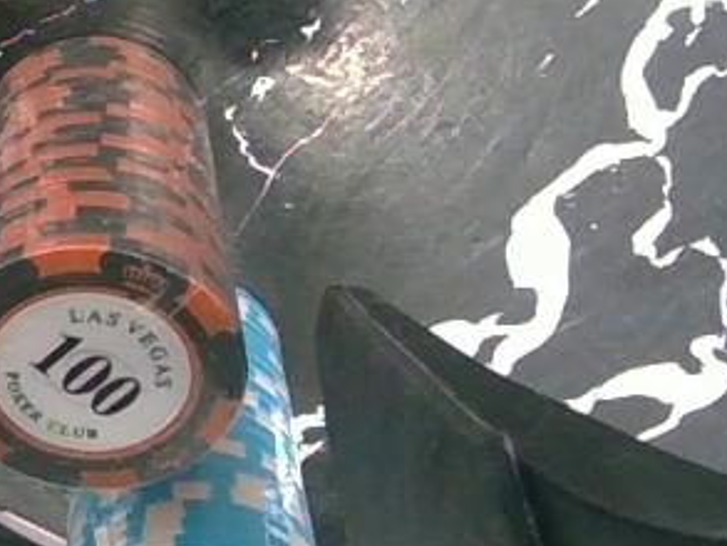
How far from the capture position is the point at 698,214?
0.713 feet

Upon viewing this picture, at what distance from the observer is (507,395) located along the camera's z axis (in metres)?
0.106

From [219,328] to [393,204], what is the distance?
0.257 feet

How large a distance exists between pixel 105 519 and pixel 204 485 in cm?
1.6

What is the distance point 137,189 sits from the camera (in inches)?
5.44

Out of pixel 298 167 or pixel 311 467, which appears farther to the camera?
pixel 311 467

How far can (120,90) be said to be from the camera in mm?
161

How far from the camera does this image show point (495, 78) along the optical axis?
19.4 centimetres

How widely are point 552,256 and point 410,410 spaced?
11.4cm

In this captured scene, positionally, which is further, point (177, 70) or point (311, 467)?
point (311, 467)

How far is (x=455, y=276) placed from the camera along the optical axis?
217 mm

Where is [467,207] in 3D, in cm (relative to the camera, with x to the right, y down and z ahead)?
(1.8, -1.2, 20.8)

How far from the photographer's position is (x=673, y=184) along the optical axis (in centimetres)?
21.3

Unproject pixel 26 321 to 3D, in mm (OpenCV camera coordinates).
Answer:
(-41, 6, 128)

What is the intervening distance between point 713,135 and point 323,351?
95 millimetres

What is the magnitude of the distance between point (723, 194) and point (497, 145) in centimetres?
4.4

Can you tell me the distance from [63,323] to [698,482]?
73 millimetres

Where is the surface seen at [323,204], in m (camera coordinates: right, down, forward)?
(-0.008, -0.013, 0.203)

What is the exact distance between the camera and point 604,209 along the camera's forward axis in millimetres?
214

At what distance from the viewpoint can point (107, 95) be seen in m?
0.157
